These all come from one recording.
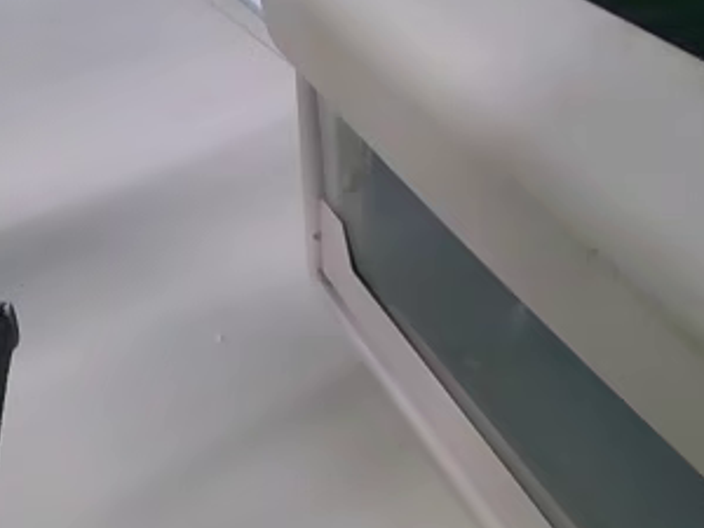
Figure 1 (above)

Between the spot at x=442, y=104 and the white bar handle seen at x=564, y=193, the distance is 2.7 cm.
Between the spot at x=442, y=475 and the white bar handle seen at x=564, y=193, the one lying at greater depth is the spot at x=442, y=475.
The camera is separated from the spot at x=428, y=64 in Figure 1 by 12.7 cm.
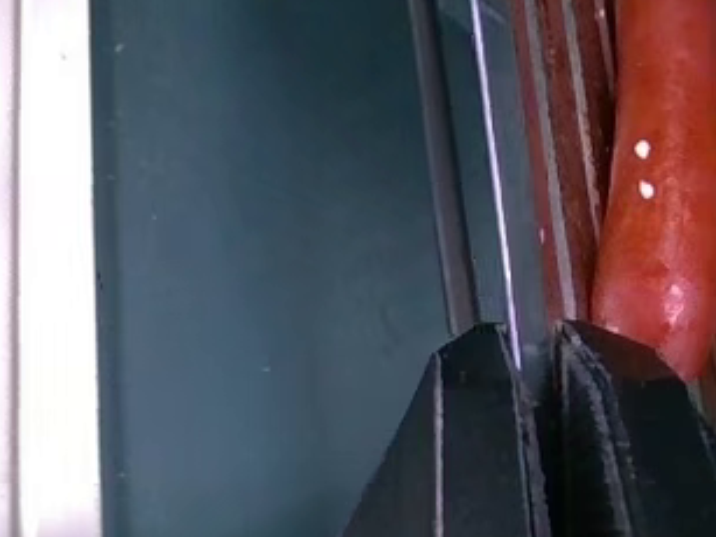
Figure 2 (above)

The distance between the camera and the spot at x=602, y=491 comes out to 6.8 cm.
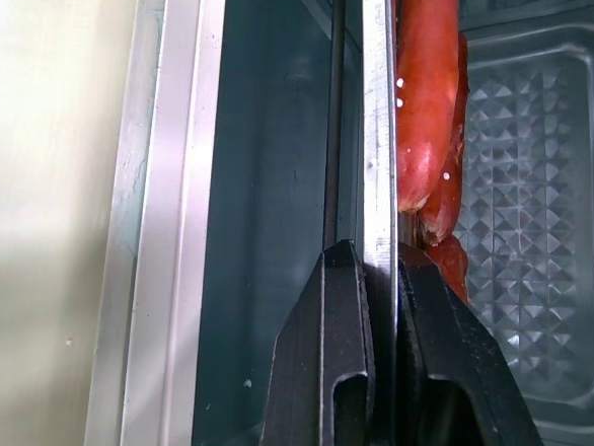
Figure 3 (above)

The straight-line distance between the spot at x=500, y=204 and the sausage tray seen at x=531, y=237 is 2.7 cm.
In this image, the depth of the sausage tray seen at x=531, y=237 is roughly 23.3 cm.
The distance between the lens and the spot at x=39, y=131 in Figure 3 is 12.4 cm.
